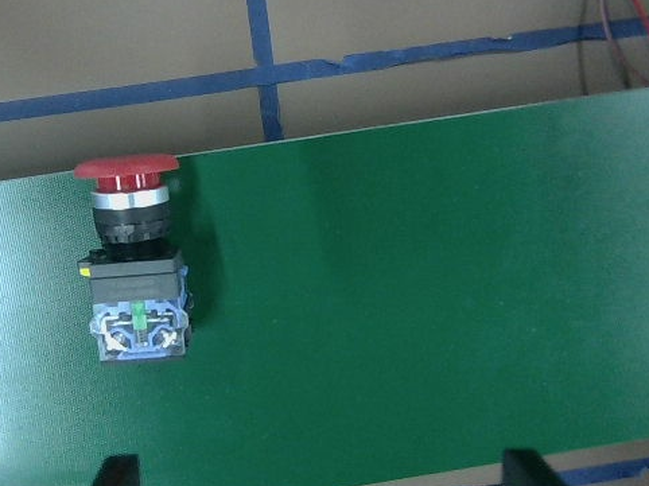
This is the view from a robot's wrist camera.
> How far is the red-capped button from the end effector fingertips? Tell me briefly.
roughly 12.8 cm
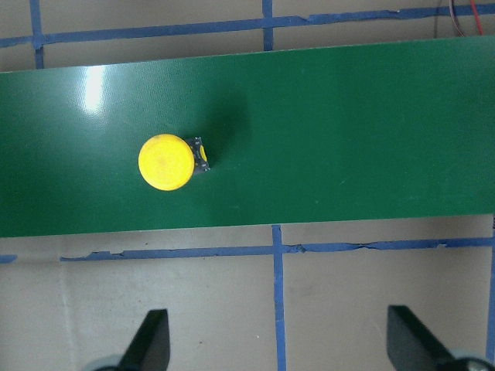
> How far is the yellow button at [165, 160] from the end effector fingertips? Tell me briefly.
roughly 14.0 cm
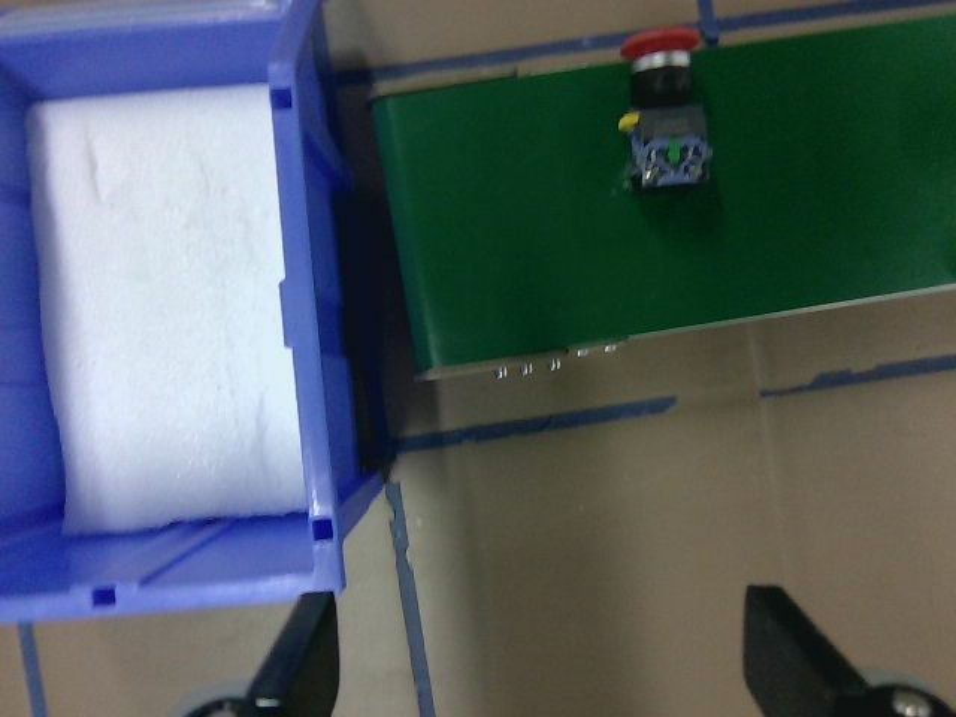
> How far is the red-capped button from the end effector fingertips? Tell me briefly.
roughly 32.3 cm
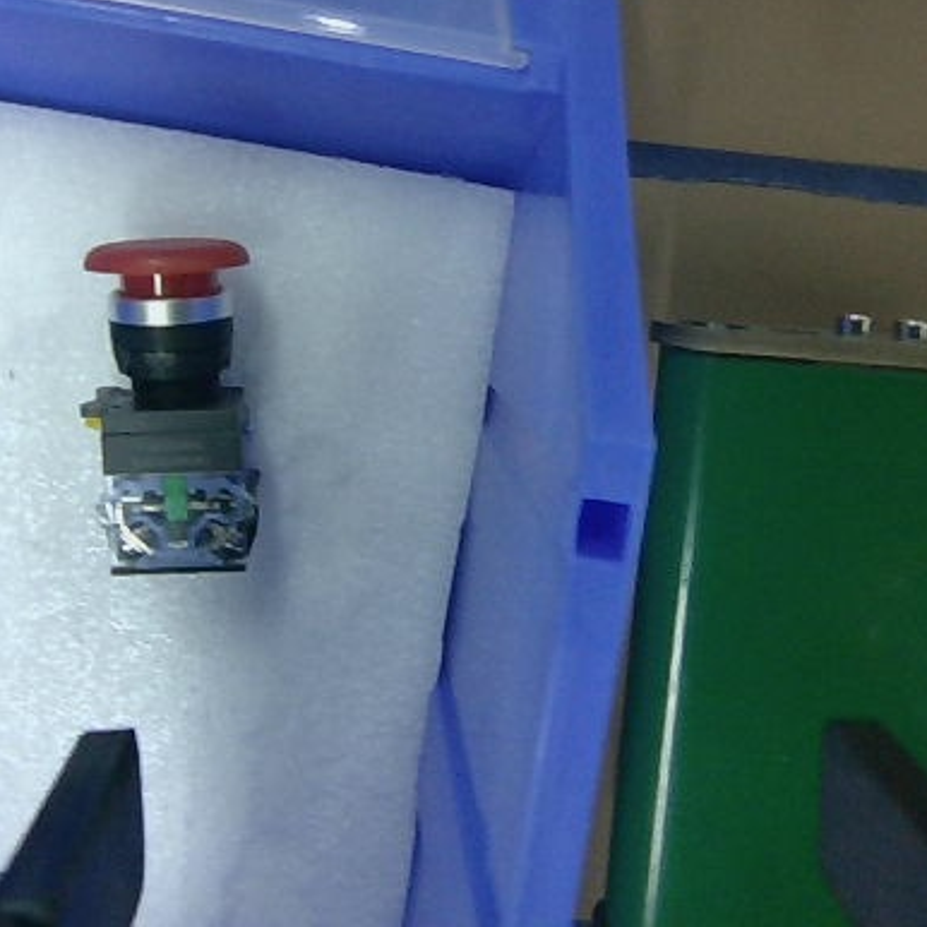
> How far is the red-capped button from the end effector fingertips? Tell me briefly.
roughly 13.3 cm
